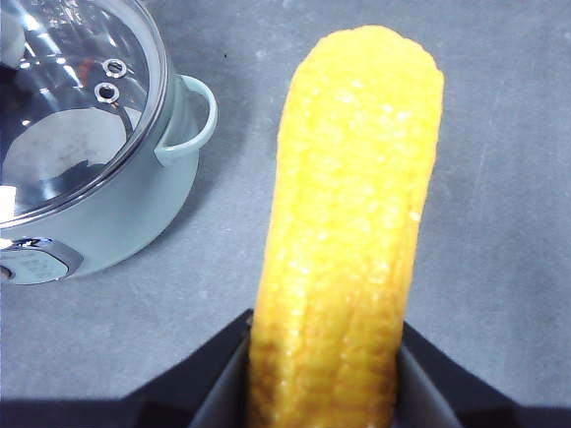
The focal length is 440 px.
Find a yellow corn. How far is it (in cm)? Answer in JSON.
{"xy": [357, 138], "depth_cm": 9.6}
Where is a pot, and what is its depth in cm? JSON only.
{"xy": [101, 142], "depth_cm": 41.8}
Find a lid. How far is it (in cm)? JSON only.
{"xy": [84, 61], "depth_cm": 41.0}
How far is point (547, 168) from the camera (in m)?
0.497
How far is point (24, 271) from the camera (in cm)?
32.9
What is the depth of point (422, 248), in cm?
45.1
